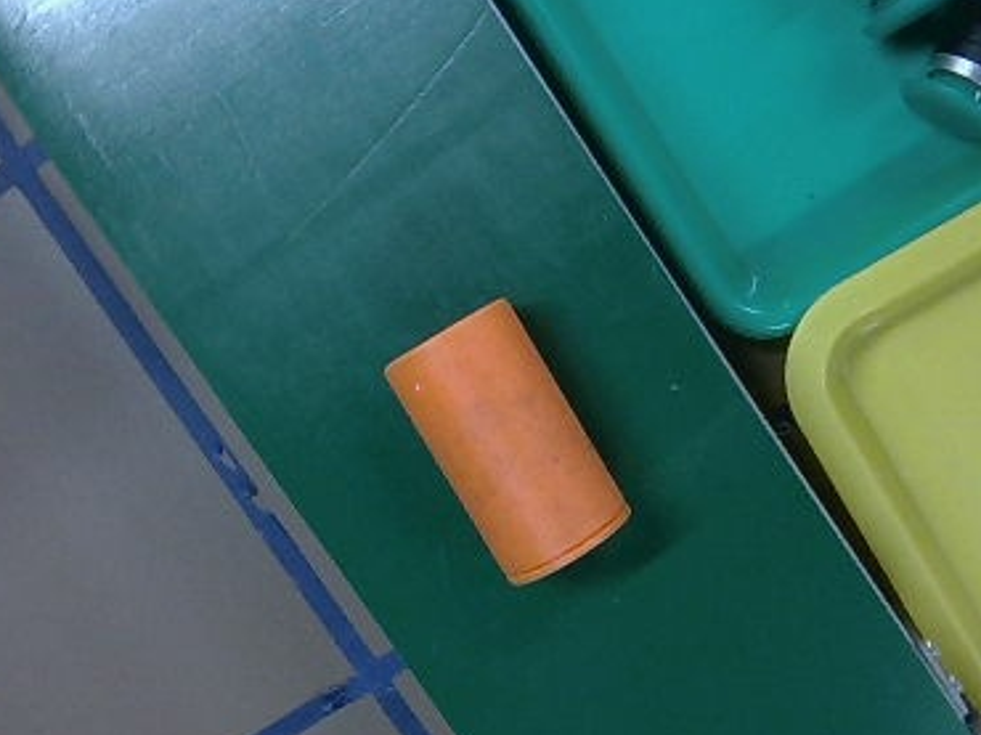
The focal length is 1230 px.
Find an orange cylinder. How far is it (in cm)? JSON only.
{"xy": [486, 404], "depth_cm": 37.8}
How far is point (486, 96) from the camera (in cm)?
39.6
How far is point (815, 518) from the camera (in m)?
0.408
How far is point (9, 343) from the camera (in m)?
0.492
